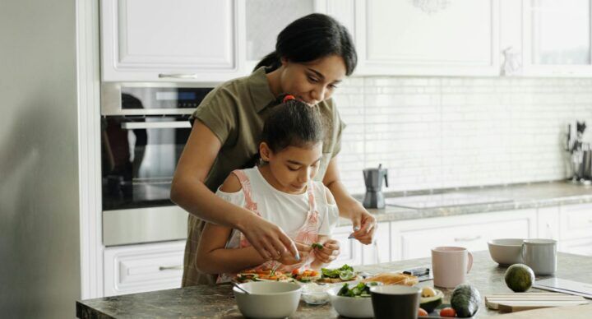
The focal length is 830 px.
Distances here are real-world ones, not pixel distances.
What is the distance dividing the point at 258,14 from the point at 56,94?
1.05 m

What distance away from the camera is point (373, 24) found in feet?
13.2

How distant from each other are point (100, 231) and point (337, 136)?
1.34m

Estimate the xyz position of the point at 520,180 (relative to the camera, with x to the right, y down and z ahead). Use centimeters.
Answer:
(141, 13, 520)

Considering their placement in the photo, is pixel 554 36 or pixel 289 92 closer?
pixel 289 92

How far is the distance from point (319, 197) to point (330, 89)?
0.30 meters

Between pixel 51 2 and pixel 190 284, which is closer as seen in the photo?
pixel 190 284

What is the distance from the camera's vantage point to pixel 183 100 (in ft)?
11.8

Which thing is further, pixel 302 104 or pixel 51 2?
pixel 51 2

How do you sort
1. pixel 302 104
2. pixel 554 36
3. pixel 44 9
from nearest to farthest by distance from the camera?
1. pixel 302 104
2. pixel 44 9
3. pixel 554 36

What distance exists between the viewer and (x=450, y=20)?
427 cm

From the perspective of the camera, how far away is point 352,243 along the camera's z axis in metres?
3.77

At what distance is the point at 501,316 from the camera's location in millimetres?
1650

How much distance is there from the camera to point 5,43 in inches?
122

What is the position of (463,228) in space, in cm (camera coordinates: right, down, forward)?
(83, 34, 409)

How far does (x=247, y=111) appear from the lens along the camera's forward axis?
2285 mm

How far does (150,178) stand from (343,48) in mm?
1594

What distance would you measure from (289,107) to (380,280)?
54cm

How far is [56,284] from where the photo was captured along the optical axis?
3.26m

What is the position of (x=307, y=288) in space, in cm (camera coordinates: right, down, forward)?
(2, 29, 186)

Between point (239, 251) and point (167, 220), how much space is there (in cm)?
153

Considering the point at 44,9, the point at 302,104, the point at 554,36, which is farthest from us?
the point at 554,36

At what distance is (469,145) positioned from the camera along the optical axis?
16.2 feet
